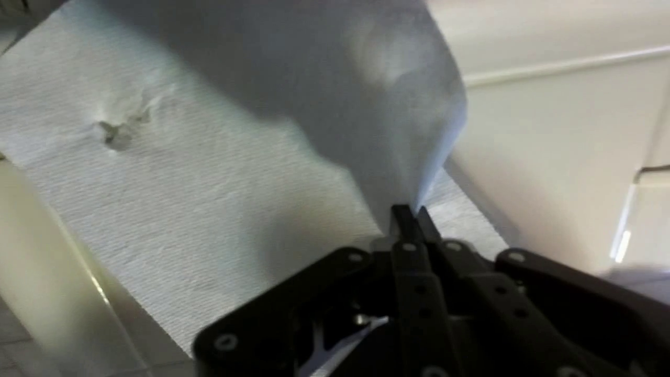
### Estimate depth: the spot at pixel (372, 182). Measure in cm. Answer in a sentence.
The camera is 15.9cm from the spot at pixel (372, 182).

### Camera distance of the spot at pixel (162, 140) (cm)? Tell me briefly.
Depth: 15.2cm.

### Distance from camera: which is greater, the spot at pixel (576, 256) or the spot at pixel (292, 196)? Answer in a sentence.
The spot at pixel (576, 256), it's more distant.

